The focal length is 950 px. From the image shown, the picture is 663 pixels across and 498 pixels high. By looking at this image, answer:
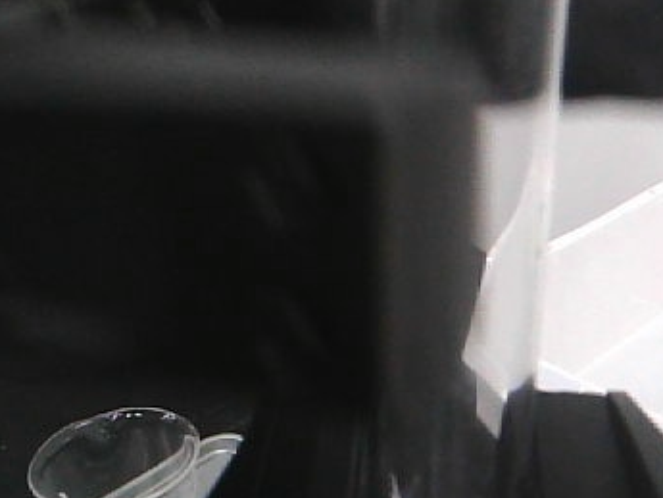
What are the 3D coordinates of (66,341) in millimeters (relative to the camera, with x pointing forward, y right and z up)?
(86, -23, -8)

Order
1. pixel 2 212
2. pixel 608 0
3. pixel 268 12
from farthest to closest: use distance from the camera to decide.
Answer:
1. pixel 268 12
2. pixel 608 0
3. pixel 2 212

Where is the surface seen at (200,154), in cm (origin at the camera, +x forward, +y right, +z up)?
(7.3, -1.0, 0.7)

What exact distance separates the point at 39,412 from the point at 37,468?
0.832 feet

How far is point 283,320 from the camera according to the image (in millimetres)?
75

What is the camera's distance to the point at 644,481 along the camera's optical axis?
86mm

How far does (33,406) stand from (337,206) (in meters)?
0.69

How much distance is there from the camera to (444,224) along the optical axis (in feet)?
0.21

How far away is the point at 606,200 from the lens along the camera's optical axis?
0.78m

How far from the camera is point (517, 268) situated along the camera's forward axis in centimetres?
9.6

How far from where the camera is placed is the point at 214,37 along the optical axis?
6.24 inches

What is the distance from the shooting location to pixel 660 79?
0.13m

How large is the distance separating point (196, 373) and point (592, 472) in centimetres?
3.9

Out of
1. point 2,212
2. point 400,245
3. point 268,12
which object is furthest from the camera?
point 268,12

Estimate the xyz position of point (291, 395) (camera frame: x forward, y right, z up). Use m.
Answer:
(0.075, -0.003, -0.011)

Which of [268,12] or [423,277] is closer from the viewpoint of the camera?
[423,277]

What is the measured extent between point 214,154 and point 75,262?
18 millimetres

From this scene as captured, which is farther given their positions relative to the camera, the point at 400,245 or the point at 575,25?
the point at 575,25

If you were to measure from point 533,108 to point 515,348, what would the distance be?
0.083 ft

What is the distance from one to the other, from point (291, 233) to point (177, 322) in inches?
0.70

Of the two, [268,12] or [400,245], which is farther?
[268,12]

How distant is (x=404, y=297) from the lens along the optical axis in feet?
0.21

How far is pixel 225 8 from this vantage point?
0.16 meters
